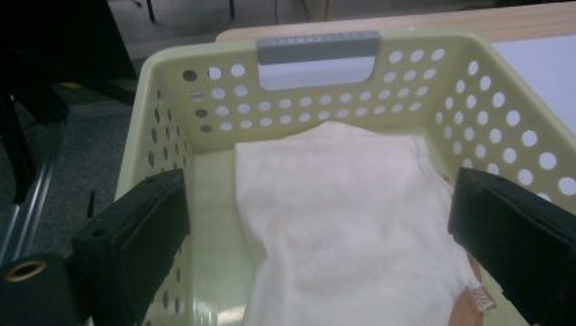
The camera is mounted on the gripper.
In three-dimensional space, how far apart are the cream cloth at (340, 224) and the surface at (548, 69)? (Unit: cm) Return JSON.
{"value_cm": 28.2}
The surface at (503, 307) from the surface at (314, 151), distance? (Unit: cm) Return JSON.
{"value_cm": 14.7}
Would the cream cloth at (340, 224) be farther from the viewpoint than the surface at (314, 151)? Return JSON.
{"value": false}
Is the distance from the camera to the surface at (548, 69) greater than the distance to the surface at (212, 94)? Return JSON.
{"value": true}
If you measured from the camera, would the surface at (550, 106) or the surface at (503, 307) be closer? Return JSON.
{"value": "surface at (503, 307)"}
